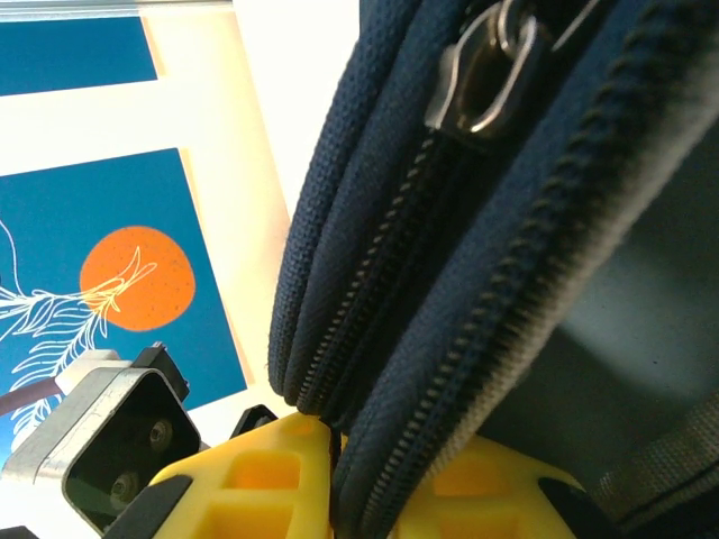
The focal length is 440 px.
Can you tell how far the point at [320, 53] is from the camera?
1) 51.4in
2) 17.2in
3) 29.7in

2

Can you tell how far the point at [82, 119] is from the camera?
1) 25.4in
2) 15.6in
3) 5.9in
4) 9.6in

1

Can you tell how far the point at [84, 418] is from the camera?
1) 1.6in
2) 2.9in
3) 5.0in

3

Can you tell how far the point at [107, 483] is from the camera?
1) 12.9in
2) 8.1in
3) 5.1in

3

Can you tell how far the point at [336, 438] is from the camera?
1) 3.0in
2) 1.8in

1

